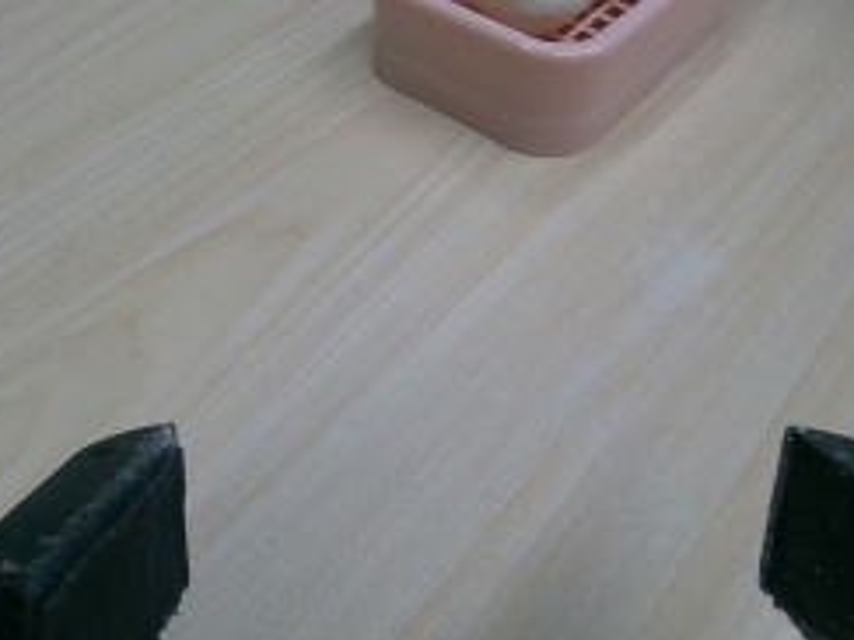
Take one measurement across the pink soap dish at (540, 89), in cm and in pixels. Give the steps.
True span ≈ 9.5 cm
Edges: (383, 78), (663, 78)
Span in the image = 663 − 383 = 280 px
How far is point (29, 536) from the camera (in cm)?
7.0
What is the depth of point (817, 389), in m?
0.199
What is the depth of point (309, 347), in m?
0.204
